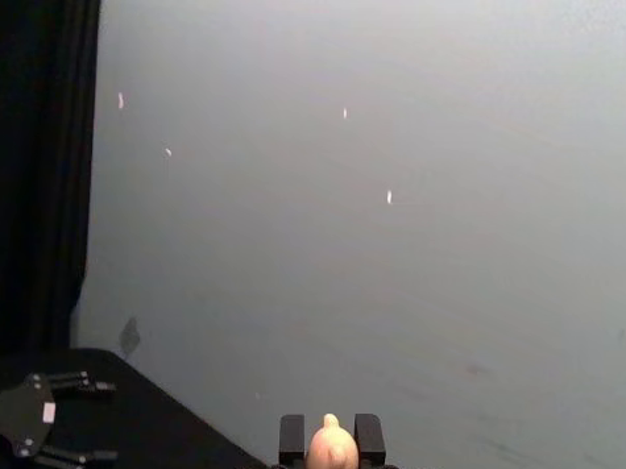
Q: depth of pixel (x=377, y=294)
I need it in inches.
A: Approx. 21.3 in.
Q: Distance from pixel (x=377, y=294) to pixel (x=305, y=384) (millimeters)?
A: Approx. 150 mm.
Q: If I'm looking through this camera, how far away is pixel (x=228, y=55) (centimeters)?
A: Approx. 72.7 cm.
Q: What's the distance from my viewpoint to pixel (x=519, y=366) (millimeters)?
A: Approx. 438 mm.
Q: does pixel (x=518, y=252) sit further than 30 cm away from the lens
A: Yes.
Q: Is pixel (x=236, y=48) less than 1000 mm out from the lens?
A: Yes.
